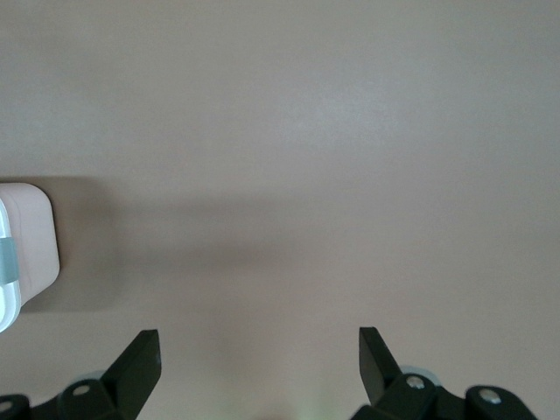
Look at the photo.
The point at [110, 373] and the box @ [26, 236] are 52.7 cm apart.
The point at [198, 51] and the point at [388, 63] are 31.6 cm apart.
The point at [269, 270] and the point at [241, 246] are 7.0 cm apart.
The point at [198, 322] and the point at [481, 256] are 53.9 cm apart.
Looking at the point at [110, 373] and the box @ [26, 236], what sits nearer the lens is the point at [110, 373].
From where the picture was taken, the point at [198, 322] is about 64.5 cm away.
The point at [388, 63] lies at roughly 55.4 cm from the camera.
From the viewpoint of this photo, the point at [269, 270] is 62.3 cm away.
